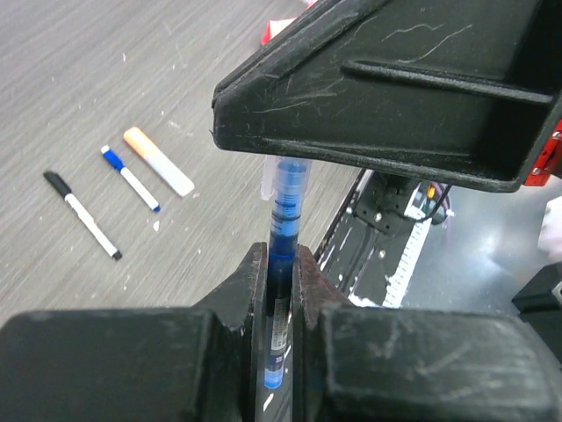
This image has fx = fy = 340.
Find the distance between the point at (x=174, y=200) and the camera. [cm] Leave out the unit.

45.1

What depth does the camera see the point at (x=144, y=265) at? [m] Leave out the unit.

0.413

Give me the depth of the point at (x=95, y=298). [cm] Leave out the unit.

38.7

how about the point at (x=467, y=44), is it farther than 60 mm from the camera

yes

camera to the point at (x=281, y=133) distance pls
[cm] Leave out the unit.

8.9

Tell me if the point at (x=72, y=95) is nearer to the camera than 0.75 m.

yes

